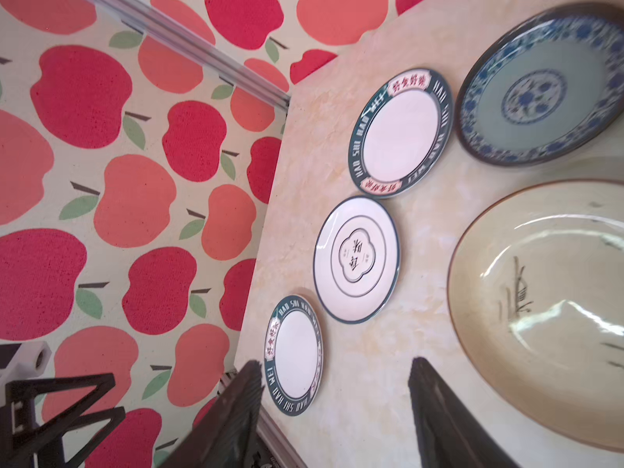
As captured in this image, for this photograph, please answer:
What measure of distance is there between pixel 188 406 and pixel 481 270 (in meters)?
0.738

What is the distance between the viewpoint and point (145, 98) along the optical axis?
600 millimetres

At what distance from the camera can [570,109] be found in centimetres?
21.5

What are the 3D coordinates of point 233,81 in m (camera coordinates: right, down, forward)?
(-0.206, -0.381, 0.703)

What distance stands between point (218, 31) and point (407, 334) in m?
0.690

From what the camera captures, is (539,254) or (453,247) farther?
(453,247)

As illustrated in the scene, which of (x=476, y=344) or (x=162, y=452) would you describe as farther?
(x=162, y=452)

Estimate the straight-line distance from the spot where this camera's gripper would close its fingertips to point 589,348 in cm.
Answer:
22.7

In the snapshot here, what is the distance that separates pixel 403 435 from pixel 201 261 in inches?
22.08

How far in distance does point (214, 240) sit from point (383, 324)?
0.503 m

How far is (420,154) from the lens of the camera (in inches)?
13.28

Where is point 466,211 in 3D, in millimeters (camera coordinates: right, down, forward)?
(176, -24, 282)

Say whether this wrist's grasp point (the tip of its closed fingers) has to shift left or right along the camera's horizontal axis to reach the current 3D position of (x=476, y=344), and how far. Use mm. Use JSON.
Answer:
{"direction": "right", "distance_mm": 147}

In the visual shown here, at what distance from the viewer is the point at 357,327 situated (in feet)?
1.262

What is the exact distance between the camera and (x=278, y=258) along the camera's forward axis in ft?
1.985

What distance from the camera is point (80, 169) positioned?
546mm

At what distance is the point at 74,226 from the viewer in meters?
0.547

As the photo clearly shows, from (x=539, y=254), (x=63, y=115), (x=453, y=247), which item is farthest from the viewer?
(x=63, y=115)

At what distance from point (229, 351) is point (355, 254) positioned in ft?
1.687

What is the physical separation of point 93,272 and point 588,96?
2.599 feet

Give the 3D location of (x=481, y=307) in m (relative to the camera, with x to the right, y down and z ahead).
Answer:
(0.168, 0.068, 0.247)

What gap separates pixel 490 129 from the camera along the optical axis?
270mm

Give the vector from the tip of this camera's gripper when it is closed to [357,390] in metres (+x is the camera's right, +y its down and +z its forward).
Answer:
(0.057, 0.155, 0.268)

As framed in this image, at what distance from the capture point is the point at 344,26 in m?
0.491

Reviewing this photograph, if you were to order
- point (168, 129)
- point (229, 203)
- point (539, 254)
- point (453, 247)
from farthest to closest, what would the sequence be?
point (229, 203), point (168, 129), point (453, 247), point (539, 254)

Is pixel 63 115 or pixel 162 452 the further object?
pixel 162 452

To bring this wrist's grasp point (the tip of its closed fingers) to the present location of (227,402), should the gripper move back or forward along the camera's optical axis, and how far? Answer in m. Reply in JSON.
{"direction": "back", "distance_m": 0.021}
